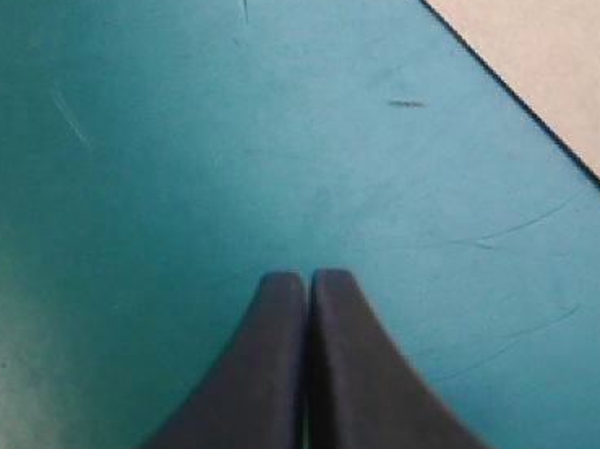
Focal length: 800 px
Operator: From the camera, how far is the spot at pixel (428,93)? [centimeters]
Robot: approximately 20.3 cm
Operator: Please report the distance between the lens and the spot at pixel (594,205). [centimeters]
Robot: approximately 20.1 cm
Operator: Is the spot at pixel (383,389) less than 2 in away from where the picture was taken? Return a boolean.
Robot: false
